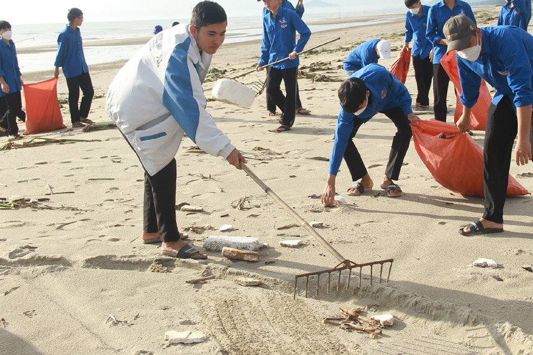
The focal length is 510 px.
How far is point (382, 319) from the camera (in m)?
2.428
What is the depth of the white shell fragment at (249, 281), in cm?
281.1
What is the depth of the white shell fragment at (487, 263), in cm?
287.5
